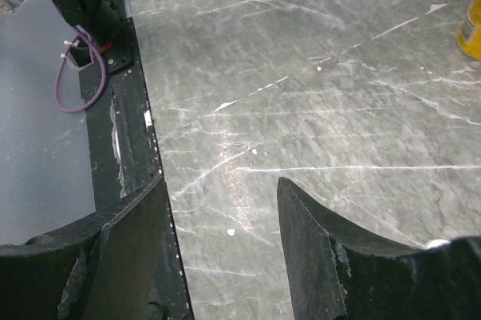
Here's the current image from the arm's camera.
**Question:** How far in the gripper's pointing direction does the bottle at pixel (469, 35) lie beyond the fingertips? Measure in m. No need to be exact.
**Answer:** 0.24 m.

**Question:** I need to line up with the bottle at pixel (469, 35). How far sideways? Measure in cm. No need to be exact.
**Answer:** 27 cm to the right.

